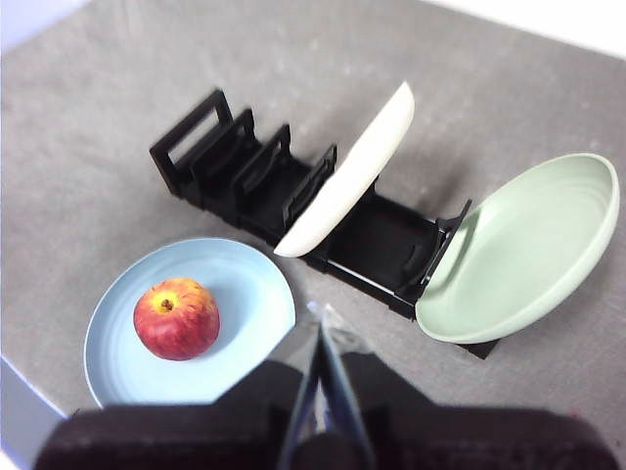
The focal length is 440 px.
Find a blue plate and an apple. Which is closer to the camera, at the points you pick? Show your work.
Blue plate: pixel (250, 291), depth: about 46.3 cm
Apple: pixel (177, 313), depth: about 38.0 cm
Depths: 38.0 < 46.3
Closer to the camera: apple
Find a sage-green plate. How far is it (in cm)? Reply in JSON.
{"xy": [520, 254], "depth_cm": 38.9}
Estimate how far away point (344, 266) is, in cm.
46.2
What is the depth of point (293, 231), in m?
0.351
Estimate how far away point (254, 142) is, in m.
0.554
